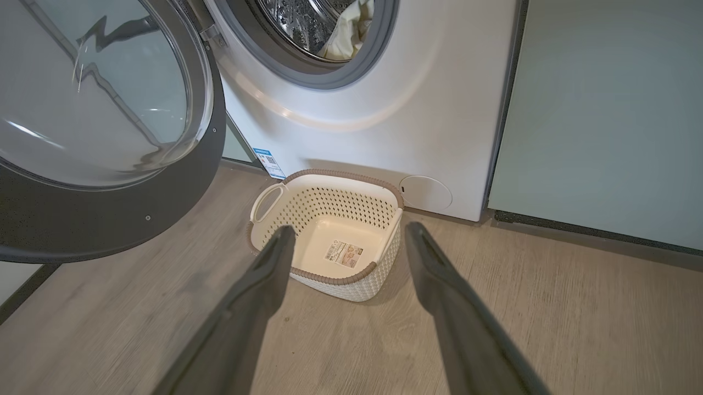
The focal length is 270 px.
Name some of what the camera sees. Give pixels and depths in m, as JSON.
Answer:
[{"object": "clothes", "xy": [351, 33], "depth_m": 0.500}]

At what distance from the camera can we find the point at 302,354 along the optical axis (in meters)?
0.491

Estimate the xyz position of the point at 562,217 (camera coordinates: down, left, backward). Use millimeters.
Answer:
(37, -354, -437)

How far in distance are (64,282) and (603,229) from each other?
54.81 inches

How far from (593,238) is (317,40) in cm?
66.5

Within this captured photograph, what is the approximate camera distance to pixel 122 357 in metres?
0.583

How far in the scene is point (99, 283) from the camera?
75.9cm

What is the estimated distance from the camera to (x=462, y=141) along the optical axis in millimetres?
414

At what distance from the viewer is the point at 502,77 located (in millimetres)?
318

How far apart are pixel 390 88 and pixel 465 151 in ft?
0.511

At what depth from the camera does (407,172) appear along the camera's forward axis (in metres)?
0.526

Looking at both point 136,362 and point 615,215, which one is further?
point 136,362

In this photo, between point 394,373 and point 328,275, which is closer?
point 394,373

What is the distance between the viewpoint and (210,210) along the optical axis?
0.840 meters

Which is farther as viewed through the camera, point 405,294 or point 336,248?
point 336,248

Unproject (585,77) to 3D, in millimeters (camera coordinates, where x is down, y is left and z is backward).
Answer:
(-128, -256, -280)

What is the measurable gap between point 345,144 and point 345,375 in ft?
1.384

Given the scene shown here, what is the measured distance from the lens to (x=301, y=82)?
1.615 ft
